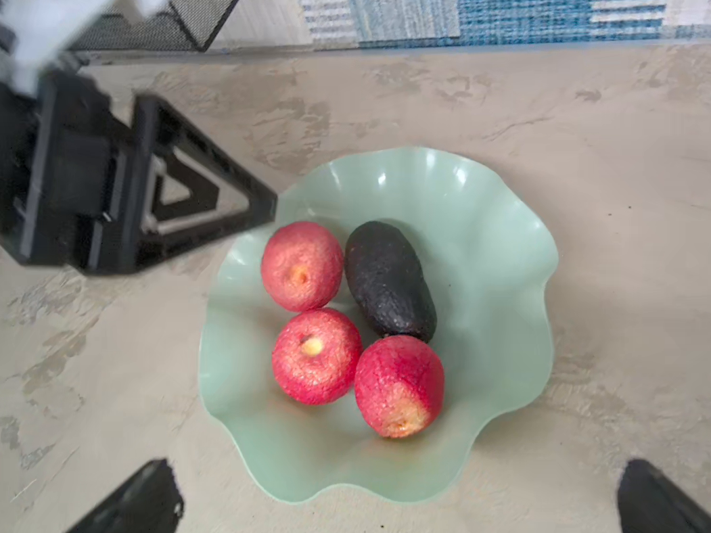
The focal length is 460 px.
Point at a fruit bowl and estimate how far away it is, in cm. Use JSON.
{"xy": [488, 252], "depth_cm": 32.0}
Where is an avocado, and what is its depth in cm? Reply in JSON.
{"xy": [384, 269], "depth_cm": 30.0}
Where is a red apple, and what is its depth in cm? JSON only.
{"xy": [398, 371], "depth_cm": 25.8}
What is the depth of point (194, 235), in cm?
19.1
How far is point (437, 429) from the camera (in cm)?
27.1
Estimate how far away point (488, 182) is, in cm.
31.6
